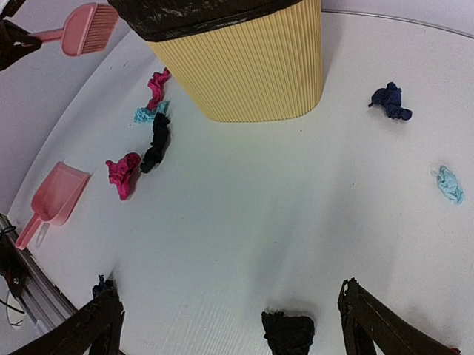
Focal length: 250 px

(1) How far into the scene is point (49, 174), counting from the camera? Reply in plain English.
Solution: Around 46.7 cm.
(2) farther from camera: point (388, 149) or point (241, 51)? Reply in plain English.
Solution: Point (388, 149) sits farther back.
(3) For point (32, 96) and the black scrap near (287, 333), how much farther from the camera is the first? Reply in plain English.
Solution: My estimate is 31.4 cm.
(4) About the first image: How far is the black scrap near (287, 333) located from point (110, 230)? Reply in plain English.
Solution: I'd say 29.2 cm.
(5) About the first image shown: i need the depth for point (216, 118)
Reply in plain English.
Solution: Depth: 37.6 cm.
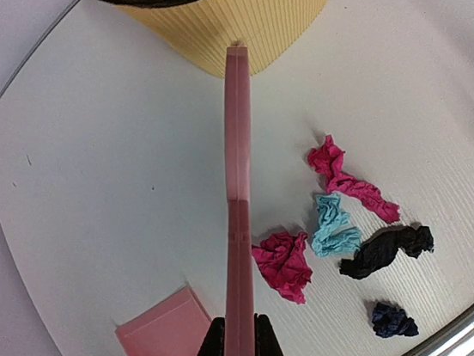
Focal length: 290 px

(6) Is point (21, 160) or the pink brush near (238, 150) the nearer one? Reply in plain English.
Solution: Looks like the pink brush near (238, 150).
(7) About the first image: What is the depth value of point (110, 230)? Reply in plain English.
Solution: About 35.8 cm.
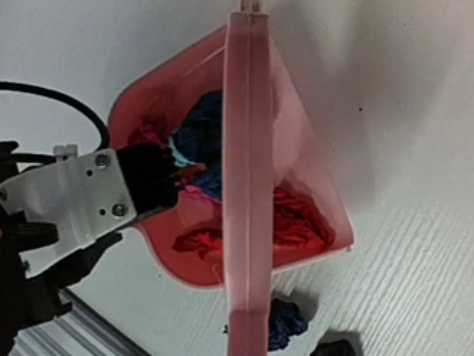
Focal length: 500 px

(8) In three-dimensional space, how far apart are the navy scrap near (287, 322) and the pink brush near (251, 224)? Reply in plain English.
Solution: The distance is about 24.6 cm.
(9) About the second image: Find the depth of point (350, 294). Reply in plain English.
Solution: 27.8 cm or so.
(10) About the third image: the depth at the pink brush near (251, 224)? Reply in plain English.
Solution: The camera is 9.8 cm from the pink brush near (251, 224).
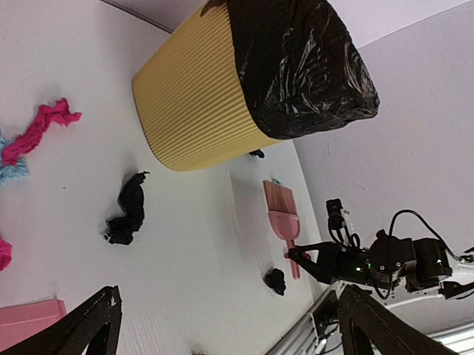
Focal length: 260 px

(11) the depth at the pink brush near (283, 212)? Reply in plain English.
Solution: That's 48.4 cm.
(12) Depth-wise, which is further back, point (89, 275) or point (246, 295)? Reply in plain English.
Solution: Point (246, 295) is the farther one.
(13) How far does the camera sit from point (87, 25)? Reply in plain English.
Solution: The camera is 32.3 cm from point (87, 25).
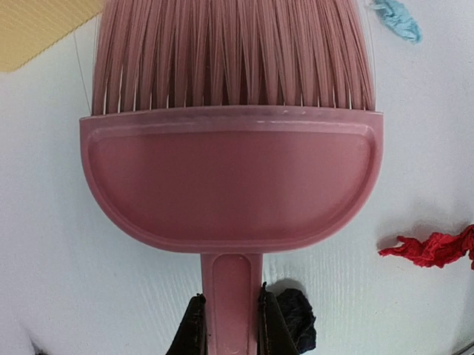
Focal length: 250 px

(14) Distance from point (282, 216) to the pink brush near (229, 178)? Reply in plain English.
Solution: 2.2 cm
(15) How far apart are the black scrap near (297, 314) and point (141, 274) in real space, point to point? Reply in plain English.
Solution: My estimate is 11.0 cm.
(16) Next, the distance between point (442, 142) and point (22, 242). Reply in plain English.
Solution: They're about 36.4 cm apart.
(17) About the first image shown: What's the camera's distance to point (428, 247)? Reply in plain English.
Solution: About 21.1 cm from the camera.
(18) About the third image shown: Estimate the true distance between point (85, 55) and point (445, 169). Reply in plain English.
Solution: The distance is about 30.2 cm.
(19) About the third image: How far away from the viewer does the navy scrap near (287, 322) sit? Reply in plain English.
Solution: The depth is 32.6 cm.
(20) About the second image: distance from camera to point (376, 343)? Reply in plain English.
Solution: The camera is 26.6 cm from point (376, 343).
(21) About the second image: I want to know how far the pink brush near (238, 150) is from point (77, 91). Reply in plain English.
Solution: 38.1 cm
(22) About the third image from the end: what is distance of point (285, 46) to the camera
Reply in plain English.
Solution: Approximately 33.0 cm.
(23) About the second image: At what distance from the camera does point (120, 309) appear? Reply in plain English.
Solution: Around 35.0 cm.
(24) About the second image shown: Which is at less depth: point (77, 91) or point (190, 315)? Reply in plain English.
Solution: Point (190, 315) is the nearer one.
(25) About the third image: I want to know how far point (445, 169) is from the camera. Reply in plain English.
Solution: It's roughly 29.0 cm from the lens.
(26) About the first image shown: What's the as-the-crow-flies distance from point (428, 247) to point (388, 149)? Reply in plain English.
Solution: About 13.0 cm, straight-line.
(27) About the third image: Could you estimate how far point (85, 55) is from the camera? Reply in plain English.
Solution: Approximately 40.7 cm.
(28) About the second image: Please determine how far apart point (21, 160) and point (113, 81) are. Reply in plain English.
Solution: Just about 23.3 cm.
